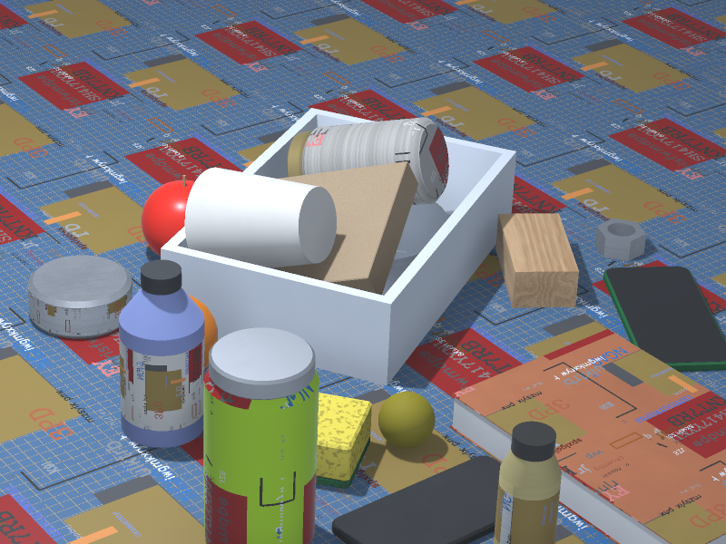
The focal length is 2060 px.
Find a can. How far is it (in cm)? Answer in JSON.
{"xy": [79, 296], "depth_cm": 166.4}
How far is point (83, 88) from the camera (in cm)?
209.7
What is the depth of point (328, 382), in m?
1.63
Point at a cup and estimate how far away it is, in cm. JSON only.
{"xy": [259, 218], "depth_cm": 162.8}
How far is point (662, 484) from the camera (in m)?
1.47
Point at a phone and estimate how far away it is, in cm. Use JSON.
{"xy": [667, 316], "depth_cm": 172.4}
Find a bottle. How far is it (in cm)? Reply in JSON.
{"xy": [161, 360], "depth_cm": 150.5}
